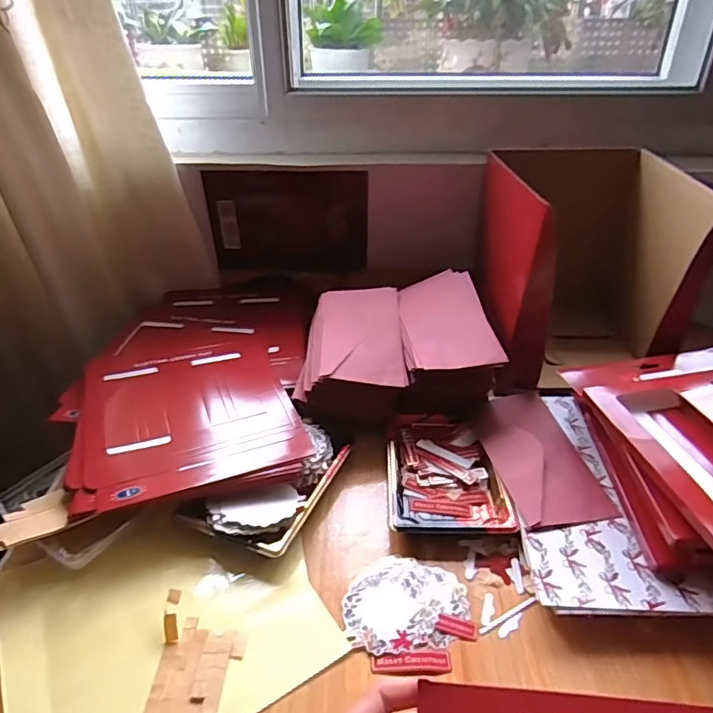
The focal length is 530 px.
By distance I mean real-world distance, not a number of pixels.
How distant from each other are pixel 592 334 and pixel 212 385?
1.832 ft

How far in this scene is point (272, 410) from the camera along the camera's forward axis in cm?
56.8

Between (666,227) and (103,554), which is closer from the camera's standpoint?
(103,554)

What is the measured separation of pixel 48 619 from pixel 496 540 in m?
0.377

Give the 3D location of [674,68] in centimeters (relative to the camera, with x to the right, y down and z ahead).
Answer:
(45.8, -41.4, 76.8)

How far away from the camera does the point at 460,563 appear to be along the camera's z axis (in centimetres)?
46.3

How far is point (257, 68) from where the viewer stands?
740 millimetres

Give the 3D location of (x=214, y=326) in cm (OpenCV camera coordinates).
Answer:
(-19.7, -4.1, 74.2)

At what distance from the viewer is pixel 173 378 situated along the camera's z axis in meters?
0.617

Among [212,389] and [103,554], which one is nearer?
[103,554]

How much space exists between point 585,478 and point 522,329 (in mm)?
177

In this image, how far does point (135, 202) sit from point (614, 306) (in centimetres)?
70.4

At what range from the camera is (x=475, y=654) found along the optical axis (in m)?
0.396

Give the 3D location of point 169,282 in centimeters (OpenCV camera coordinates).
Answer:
(-28.7, -11.3, 81.8)

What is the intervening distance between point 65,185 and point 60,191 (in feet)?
0.035

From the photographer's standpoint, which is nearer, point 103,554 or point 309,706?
point 309,706

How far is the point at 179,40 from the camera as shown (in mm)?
1123

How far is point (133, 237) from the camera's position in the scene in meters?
0.785

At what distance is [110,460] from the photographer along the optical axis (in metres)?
0.503

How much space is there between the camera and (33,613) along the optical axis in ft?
1.396

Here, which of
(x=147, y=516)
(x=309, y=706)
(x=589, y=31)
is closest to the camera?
(x=309, y=706)

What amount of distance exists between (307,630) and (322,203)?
0.565 meters

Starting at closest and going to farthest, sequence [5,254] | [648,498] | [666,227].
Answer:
[648,498] < [666,227] < [5,254]
